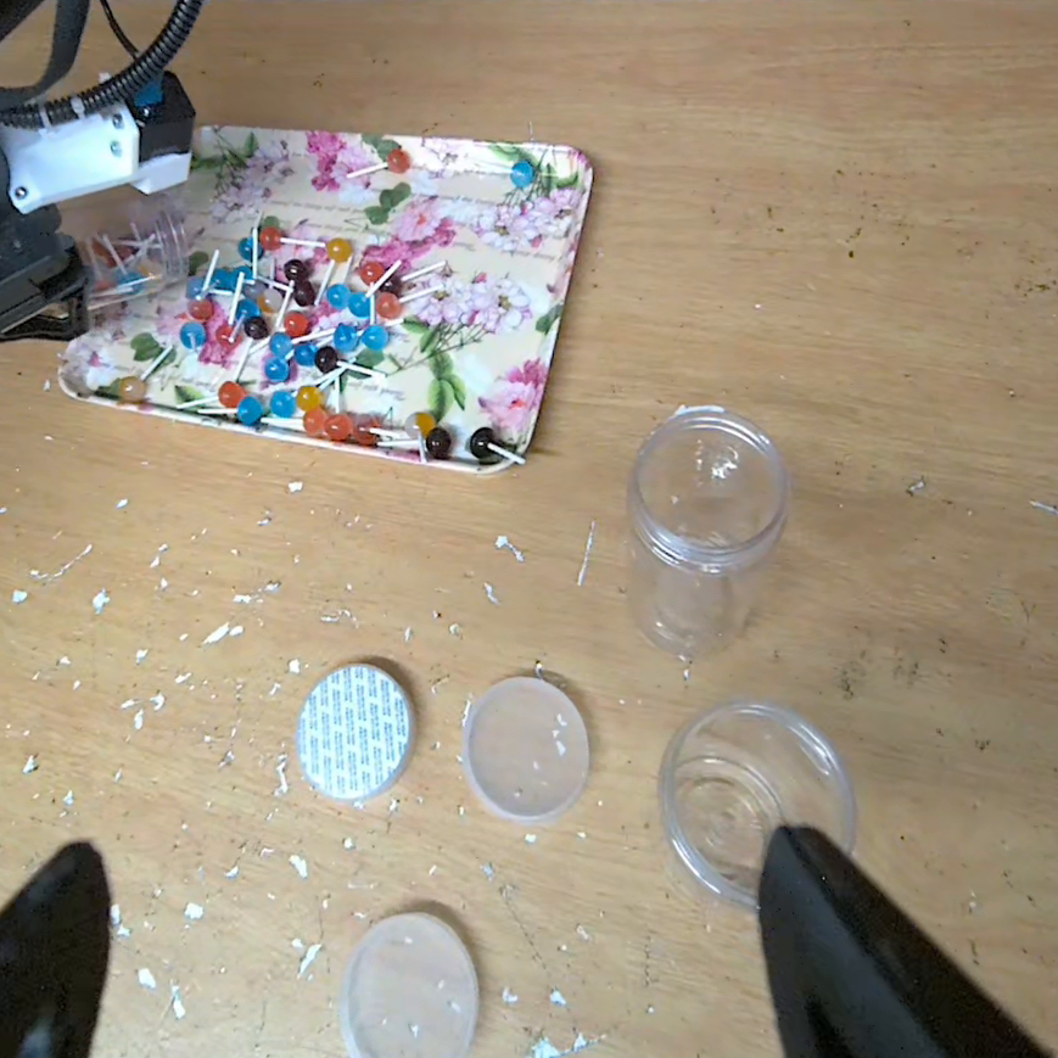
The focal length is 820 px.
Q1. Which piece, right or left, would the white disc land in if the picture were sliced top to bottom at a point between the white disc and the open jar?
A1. left

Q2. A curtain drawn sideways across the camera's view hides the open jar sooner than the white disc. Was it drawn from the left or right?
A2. right

